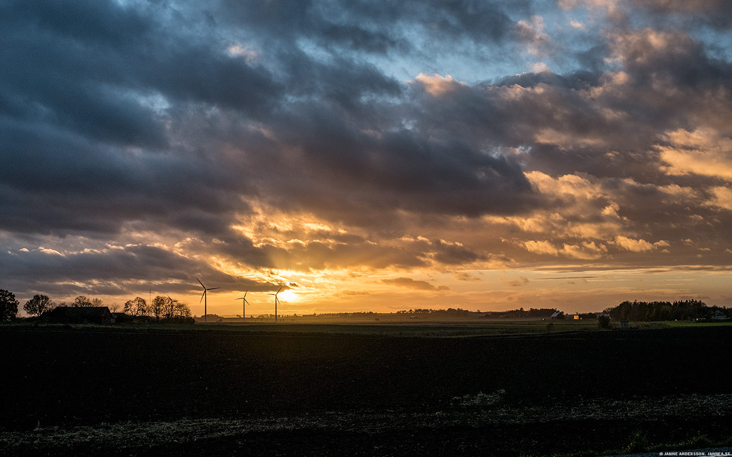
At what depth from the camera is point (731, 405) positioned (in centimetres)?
3134

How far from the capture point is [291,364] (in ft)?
178

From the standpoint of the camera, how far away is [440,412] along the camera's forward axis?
108 ft

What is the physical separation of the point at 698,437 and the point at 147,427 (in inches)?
1024

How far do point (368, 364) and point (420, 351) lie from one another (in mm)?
14143

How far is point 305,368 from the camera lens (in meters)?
51.9

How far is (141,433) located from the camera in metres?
27.2

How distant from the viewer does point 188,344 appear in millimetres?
75062

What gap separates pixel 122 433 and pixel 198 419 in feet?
15.5

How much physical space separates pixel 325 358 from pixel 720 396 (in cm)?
3732

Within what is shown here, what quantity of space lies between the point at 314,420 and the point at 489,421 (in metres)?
10.0

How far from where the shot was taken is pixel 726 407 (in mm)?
31078

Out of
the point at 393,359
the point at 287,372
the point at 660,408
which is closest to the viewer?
the point at 660,408

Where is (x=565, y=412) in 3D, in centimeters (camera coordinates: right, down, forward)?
(1186, 1098, 3130)

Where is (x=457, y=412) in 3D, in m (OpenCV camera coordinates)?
(5.74, 11.53, 32.88)

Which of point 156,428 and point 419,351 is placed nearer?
point 156,428

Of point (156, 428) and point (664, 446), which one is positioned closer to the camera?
point (664, 446)

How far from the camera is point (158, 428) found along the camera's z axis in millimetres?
28438

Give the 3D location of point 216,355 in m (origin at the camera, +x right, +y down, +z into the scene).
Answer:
(-17.59, 14.90, 61.84)

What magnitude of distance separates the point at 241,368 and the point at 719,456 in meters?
44.5

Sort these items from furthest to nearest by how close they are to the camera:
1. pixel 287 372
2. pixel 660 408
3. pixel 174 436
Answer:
pixel 287 372 → pixel 660 408 → pixel 174 436

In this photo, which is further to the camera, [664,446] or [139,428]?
[139,428]

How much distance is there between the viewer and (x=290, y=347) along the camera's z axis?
2817 inches
